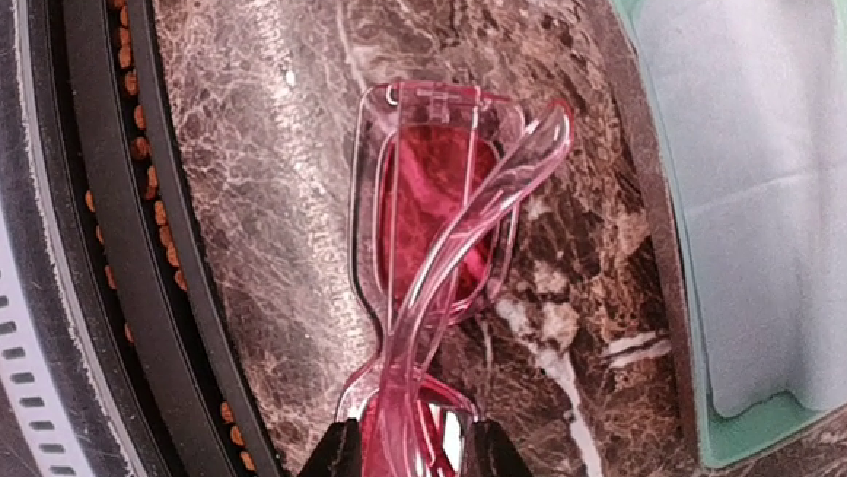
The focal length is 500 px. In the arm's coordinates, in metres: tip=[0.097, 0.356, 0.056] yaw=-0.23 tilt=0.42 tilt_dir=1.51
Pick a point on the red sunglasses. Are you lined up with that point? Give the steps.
Red sunglasses: pixel (433, 218)
Going straight down, the gripper lands at: (425, 371)
Offset right in the picture ~ 0.002 m
Offset up in the picture ~ 0.043 m
Picture right, in the arm's axes = (cos(yaw), sin(yaw)) = (cos(-0.23), sin(-0.23)) = (0.974, -0.228)
Picture up, in the arm's axes = (-sin(yaw), cos(yaw)) = (0.228, 0.974)
Move = offset right * picture right + offset up * picture up = 0.002 * (0.974, -0.228) + 0.043 * (0.228, 0.974) = (0.012, 0.041) m
Goal = tip + move = (0.097, 0.356) + (0.012, 0.041) = (0.109, 0.397) m
Distance to move = sqrt(0.012**2 + 0.041**2) = 0.043 m
Lined up (within 0.02 m)? 0.043 >= 0.02, so no
